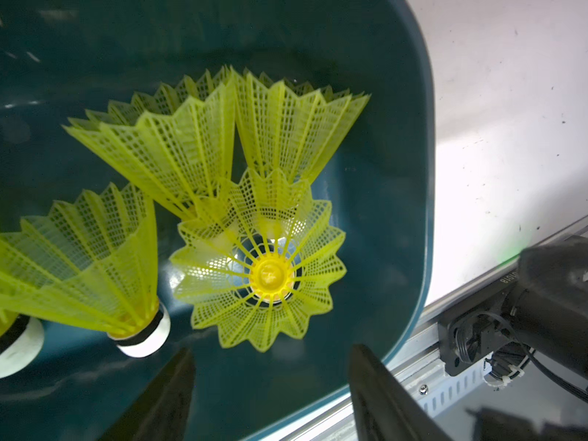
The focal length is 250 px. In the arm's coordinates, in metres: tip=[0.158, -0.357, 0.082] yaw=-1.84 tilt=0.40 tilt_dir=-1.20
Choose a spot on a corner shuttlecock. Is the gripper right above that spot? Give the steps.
Corner shuttlecock: at (261, 265)
Spot straight below the gripper: (251, 301)
Offset right in the image ≈ 0.007 m
Offset up in the image ≈ 0.017 m
Image right, in the arm's axes = (cos(yaw), sin(yaw)) = (cos(-1.84), sin(-1.84)) = (-0.266, -0.964)
Image up, in the arm's axes = (-sin(yaw), cos(yaw)) = (0.964, -0.266)
Move = offset right × image right + offset up × image up = 0.007 × (-0.266, -0.964) + 0.017 × (0.964, -0.266) = (0.015, -0.011) m
Target = tip + move = (0.158, -0.357) + (0.015, -0.011) = (0.173, -0.368) m
Distance to move = √(0.015² + (-0.011)²) = 0.019 m
Lined up (within 0.02 m)? 0.019 < 0.02, so yes
